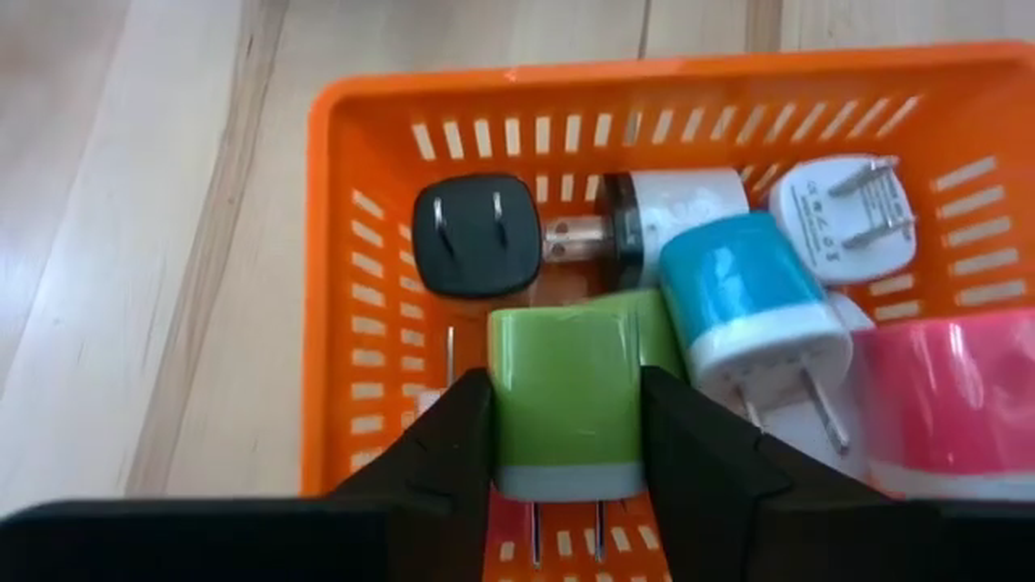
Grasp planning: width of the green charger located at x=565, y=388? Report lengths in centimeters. About 2.4cm.
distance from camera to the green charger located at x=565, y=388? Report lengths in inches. About 3.4in.
